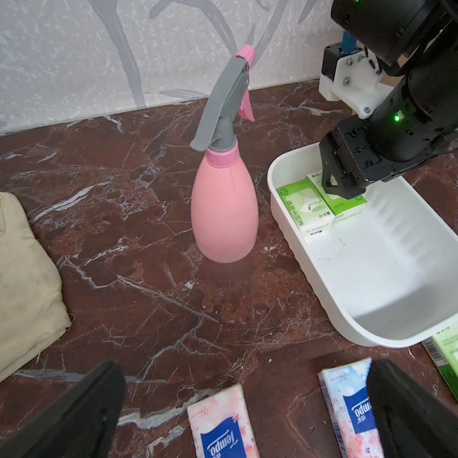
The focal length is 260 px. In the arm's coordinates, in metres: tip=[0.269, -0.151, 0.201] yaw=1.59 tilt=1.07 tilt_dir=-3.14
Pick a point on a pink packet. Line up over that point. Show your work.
Pink packet: at (216, 415)
Going straight down, the gripper lands at: (240, 398)
Offset right in the image ≈ -0.020 m
Offset up in the image ≈ -0.012 m
Image right, in the arm's axes = (cos(yaw), sin(yaw)) = (cos(1.59), sin(1.59)) = (-0.019, 1.000)
Image up, in the arm's axes = (-sin(yaw), cos(yaw)) = (-1.000, -0.019)
Move = offset right * image right + offset up * image up = -0.020 * (-0.019, 1.000) + (-0.012) * (-1.000, -0.019) = (0.012, -0.020) m
New position = tip + move = (0.269, -0.151) + (0.012, -0.020) = (0.281, -0.171) m
Length of the move = sqrt(0.012^2 + (-0.020)^2) = 0.023 m
Lined up to begin with (within 0.02 m)? 0.023 >= 0.02, so no
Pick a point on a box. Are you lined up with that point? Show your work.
Box: at (341, 380)
Going straight down, the gripper lands at: (240, 398)
Offset right in the image ≈ 0.096 m
Offset up in the image ≈ 0.013 m
Image right, in the arm's axes = (cos(yaw), sin(yaw)) = (cos(1.59), sin(1.59)) = (-0.019, 1.000)
Image up, in the arm's axes = (-sin(yaw), cos(yaw)) = (-1.000, -0.019)
Move = offset right * image right + offset up * image up = 0.096 * (-0.019, 1.000) + 0.013 * (-1.000, -0.019) = (-0.015, 0.096) m
New position = tip + move = (0.269, -0.151) + (-0.015, 0.096) = (0.254, -0.055) m
Length of the move = sqrt((-0.015)^2 + 0.096^2) = 0.097 m
Lined up (within 0.02 m)? 0.097 >= 0.02, so no
